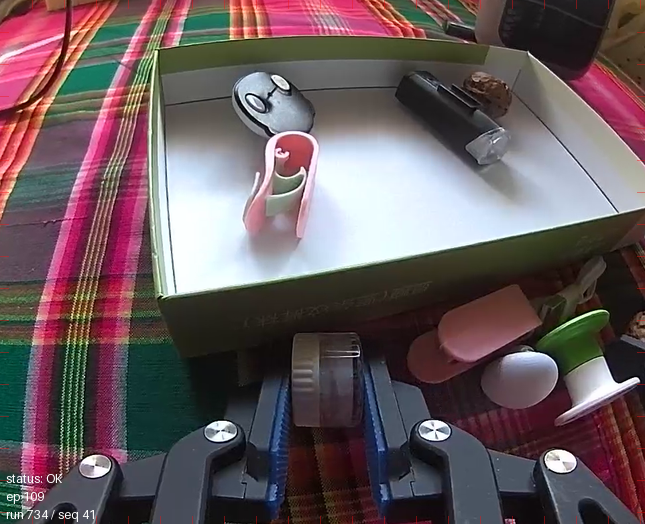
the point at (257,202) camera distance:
143 millimeters
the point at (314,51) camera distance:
200 millimeters
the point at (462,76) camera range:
236 millimeters
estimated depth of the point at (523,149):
216 millimeters
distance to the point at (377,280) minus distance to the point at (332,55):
-90 millimeters
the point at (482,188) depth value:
190 millimeters
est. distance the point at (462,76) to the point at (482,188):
97 millimeters
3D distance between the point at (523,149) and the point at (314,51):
132 millimeters
